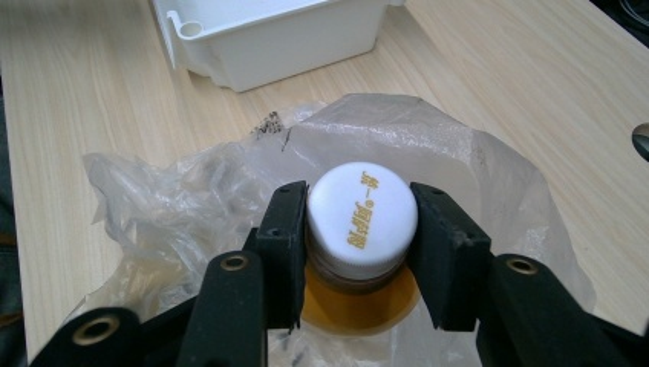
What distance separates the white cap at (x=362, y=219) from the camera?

7.0 cm

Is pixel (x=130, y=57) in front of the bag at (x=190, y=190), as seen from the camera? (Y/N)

N

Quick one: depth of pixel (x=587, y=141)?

29.5 cm

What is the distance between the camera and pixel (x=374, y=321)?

9.2 cm

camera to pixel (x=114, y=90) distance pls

31.8 cm

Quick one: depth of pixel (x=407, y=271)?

9.2 cm

